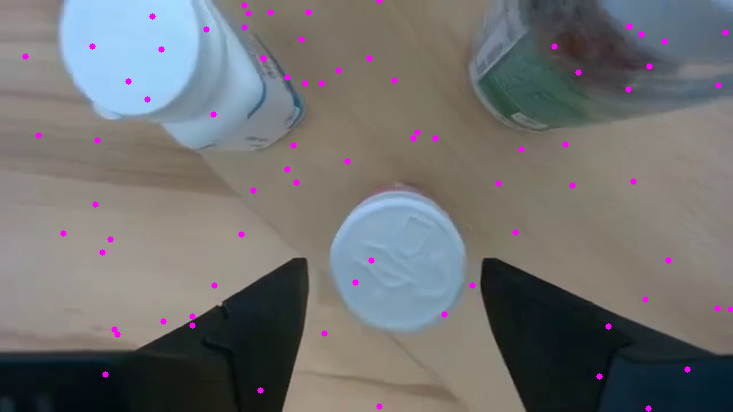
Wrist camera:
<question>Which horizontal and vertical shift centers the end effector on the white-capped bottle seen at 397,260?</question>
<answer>left 0.1 centimeters, up 0.5 centimeters</answer>
